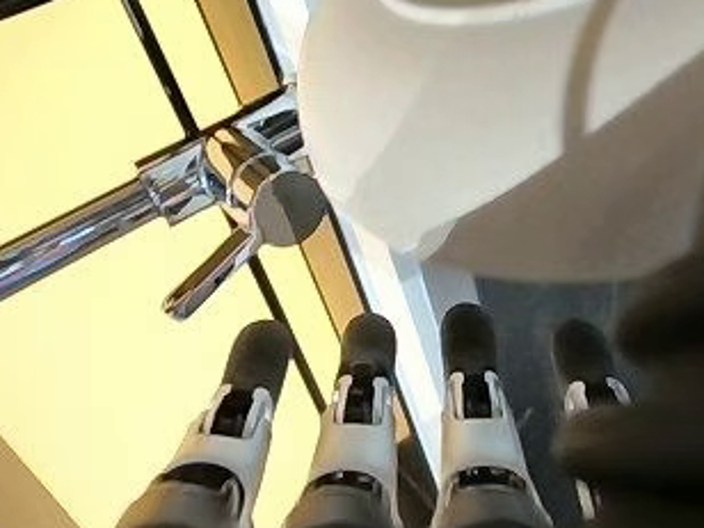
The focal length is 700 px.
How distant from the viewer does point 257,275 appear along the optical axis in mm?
506

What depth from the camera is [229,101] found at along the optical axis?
16.43 inches

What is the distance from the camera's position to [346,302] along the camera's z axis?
1.790 ft

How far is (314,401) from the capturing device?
1.947 feet
